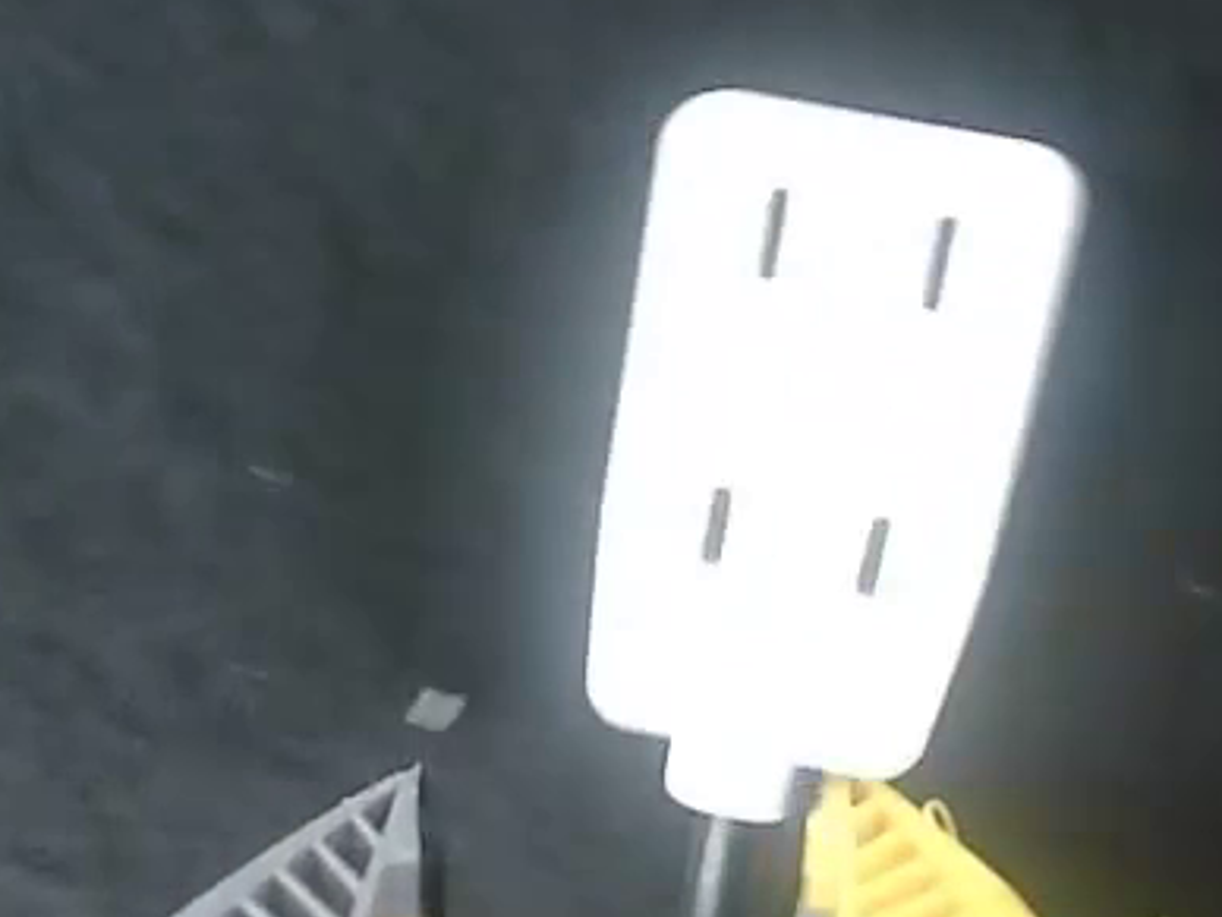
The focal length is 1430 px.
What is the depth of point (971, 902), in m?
0.10
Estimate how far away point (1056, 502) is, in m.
0.12
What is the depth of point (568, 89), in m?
0.12
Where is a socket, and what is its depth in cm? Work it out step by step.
Position in the image: (826, 426)
Edge pixels: (759, 821), (880, 113)
Apparent size = √((880 - 759)² + (821 - 113)²) = 718 px
True size ≈ 5.6 cm
Depth = focal length × true size / apparent size = 1430 × 5.6 / 718 = 11.2 cm
